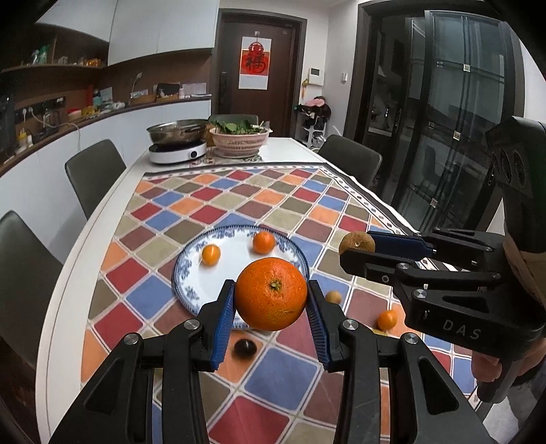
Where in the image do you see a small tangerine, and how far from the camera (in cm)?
(387,319), 24.8 cm

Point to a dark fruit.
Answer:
[245, 348]

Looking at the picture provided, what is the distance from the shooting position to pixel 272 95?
2055 millimetres

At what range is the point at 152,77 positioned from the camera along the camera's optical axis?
1.383 m

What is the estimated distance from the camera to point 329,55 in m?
1.650

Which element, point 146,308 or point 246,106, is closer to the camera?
point 146,308

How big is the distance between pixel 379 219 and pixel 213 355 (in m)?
0.554

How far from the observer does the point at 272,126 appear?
7.523 feet

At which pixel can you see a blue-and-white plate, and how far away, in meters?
(201, 273), 0.322 meters

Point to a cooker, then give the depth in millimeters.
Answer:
(177, 143), 692 millimeters

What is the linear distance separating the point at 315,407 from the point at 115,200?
667mm

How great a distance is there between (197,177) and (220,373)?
573 mm

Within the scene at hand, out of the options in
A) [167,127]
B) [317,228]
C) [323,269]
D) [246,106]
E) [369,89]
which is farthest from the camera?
[246,106]

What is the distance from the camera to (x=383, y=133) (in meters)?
1.891

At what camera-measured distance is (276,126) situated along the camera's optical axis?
2.298 metres

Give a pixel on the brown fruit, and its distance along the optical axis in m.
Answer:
[357,241], 0.141 m

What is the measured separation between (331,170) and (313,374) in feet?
2.403

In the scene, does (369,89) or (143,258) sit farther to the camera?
(369,89)

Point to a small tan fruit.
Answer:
[333,297]

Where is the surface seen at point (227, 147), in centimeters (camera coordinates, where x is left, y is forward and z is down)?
(16.7, 74.6, -32.5)

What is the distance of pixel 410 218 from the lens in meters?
1.340

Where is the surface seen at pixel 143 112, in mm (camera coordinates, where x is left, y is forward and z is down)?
(1132, 1392, -1062)

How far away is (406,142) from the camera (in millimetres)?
1250
